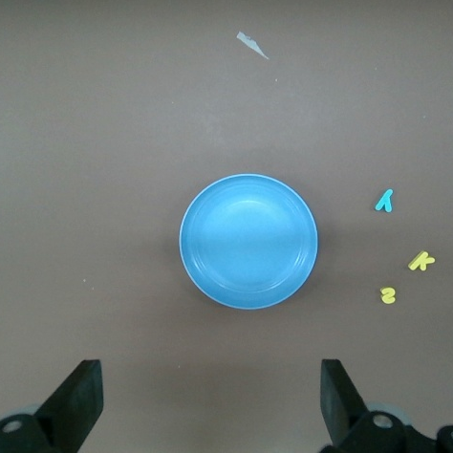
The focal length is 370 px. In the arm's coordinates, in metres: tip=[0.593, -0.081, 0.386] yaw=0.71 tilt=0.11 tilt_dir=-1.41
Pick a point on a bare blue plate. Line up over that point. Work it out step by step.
Bare blue plate: pixel (248, 240)
Spot straight below the gripper: (244, 221)
Offset right in the picture ≈ 0.006 m
Offset up in the picture ≈ -0.029 m
Picture right, in the arm's axes = (cos(yaw), sin(yaw)) = (cos(0.71), sin(0.71)) = (0.758, 0.652)
Picture up, in the arm's axes = (-sin(yaw), cos(yaw)) = (-0.652, 0.758)
Move = offset right · picture right + offset up · picture up = 0.006 · (0.758, 0.652) + (-0.029) · (-0.652, 0.758) = (0.023, -0.018) m
Goal = tip + move = (0.593, -0.081) + (0.023, -0.018) = (0.616, -0.099) m
Distance to move = √(0.023² + (-0.018)²) = 0.029 m
Lined up to begin with (within 0.02 m)? 0.029 ≥ 0.02, so no
